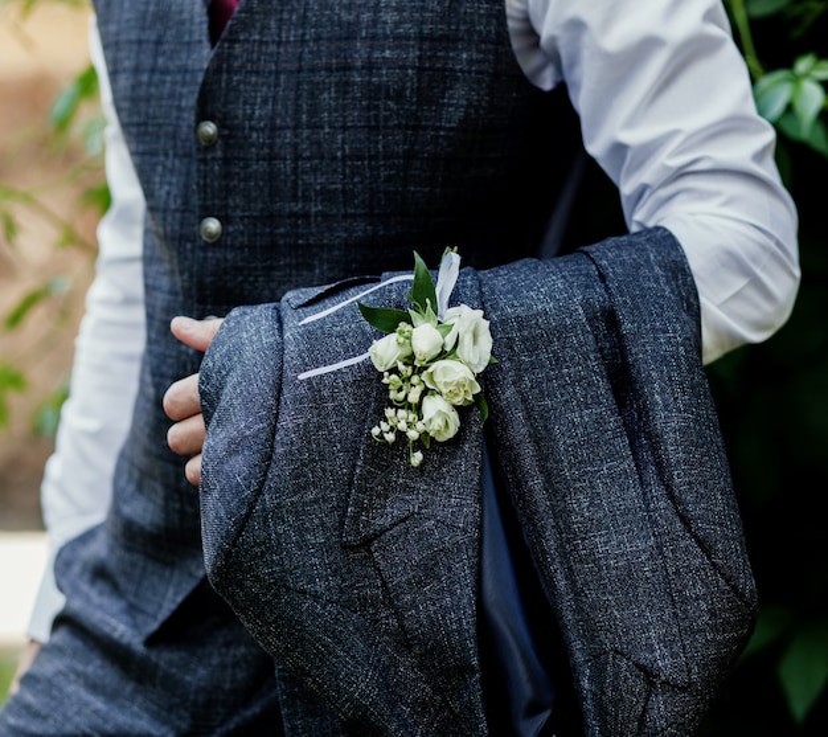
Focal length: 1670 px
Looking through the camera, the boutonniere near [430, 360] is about 36.6 inches away.
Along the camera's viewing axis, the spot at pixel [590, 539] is 36.9 inches out.
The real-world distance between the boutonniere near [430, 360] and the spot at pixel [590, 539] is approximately 5.3 inches.
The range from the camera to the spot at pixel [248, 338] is 37.6 inches.
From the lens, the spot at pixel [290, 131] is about 43.5 inches away.
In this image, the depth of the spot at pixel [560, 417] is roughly 37.3 inches.
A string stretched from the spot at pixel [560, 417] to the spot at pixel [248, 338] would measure 7.2 inches.
